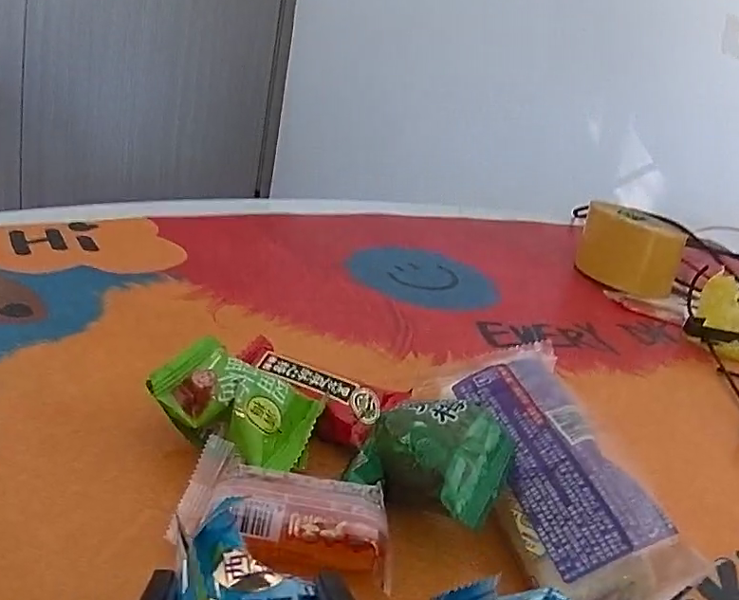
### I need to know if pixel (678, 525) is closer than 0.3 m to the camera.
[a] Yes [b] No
[a]

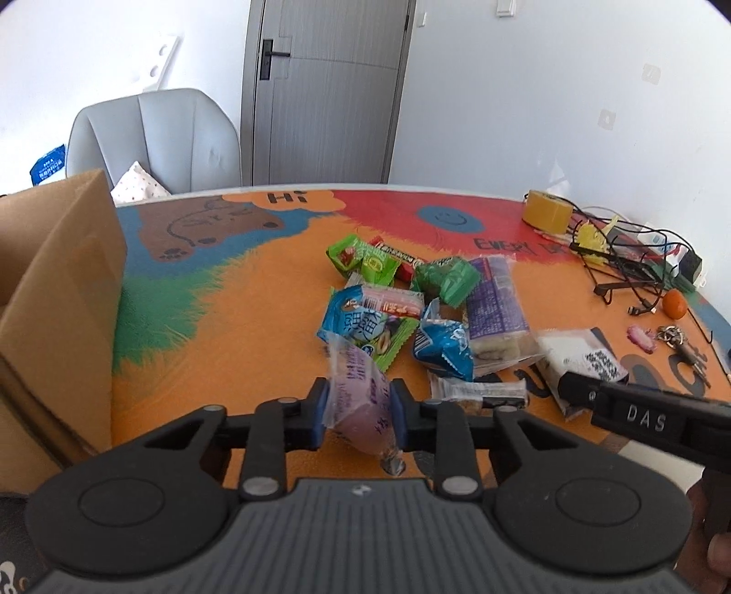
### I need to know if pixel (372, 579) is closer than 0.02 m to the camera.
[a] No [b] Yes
[a]

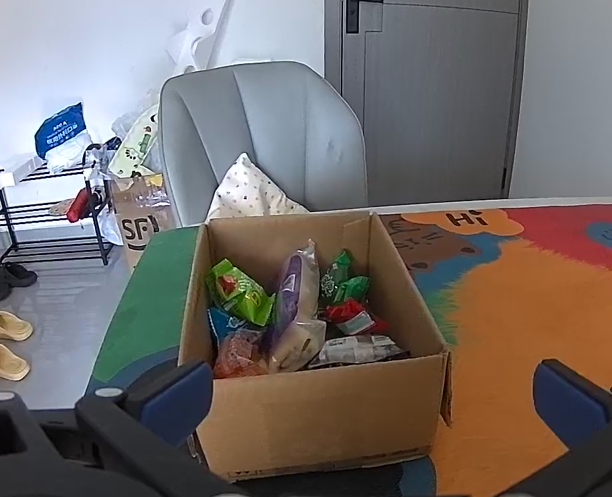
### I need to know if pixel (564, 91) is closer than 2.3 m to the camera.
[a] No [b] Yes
[b]

